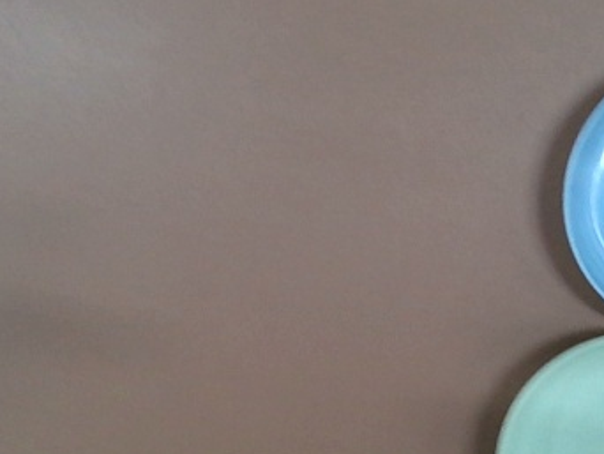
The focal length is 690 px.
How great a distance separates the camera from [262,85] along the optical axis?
49.9cm

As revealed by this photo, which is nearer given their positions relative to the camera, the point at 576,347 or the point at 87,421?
the point at 576,347

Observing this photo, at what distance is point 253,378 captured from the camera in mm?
515

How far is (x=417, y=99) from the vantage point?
0.494 meters

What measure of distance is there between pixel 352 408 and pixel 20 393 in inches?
10.00

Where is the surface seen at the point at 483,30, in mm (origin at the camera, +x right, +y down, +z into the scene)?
(129, -139, 488)

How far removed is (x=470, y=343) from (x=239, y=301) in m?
0.176

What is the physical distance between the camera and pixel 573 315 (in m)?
0.500

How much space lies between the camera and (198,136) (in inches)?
19.83

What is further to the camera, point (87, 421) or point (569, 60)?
point (87, 421)

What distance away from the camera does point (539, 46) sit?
1.597ft

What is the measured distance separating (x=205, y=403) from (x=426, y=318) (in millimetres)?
179

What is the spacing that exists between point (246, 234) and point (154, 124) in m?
0.103

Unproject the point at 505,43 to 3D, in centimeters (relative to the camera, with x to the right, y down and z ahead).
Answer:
(14.6, -13.1, 48.8)

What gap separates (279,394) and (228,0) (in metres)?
0.290

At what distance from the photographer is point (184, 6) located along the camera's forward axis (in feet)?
1.631

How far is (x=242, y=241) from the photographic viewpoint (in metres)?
0.508

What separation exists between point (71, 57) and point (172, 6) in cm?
8.2

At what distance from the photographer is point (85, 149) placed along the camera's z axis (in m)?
0.509

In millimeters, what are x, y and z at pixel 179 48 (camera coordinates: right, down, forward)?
(-87, -127, 500)
